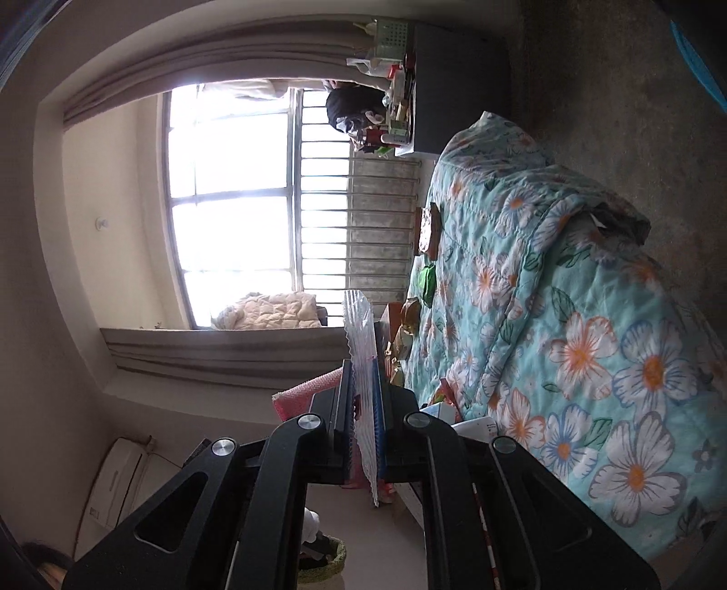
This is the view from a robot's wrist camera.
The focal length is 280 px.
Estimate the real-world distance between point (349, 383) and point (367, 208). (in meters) roughly 2.37 m
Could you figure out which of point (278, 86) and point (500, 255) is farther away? point (278, 86)
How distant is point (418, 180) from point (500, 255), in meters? roughly 2.22 m
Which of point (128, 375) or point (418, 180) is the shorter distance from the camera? point (128, 375)
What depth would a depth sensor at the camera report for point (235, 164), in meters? roughly 2.16 m
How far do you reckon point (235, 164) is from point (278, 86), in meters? roughly 0.89 m
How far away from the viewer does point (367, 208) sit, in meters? roughly 2.33 m
